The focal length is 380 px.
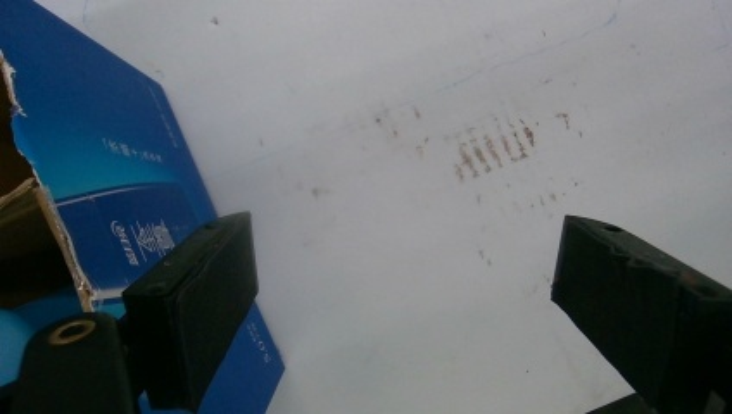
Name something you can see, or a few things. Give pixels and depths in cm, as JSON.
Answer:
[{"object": "blue carton", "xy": [113, 188], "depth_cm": 17.3}]

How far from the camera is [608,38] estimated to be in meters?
0.310

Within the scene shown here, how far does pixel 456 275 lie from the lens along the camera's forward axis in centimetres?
30.8

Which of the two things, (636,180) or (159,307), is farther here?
(636,180)

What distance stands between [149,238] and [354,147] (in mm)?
165

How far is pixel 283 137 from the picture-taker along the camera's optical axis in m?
0.299

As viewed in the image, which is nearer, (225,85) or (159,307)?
(159,307)

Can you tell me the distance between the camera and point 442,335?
309 mm

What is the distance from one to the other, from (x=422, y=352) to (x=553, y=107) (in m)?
0.230

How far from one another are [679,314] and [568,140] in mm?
283

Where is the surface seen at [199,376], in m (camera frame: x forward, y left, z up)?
(0.071, 0.032, -0.032)

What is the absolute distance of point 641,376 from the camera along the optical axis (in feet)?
0.230

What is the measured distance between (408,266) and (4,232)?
9.54 inches

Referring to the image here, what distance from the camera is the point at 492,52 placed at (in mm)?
305

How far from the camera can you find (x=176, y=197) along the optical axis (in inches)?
9.35

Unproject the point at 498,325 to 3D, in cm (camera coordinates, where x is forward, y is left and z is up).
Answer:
(31.1, -11.0, -9.8)

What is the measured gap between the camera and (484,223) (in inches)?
12.14

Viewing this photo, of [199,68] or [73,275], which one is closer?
[73,275]
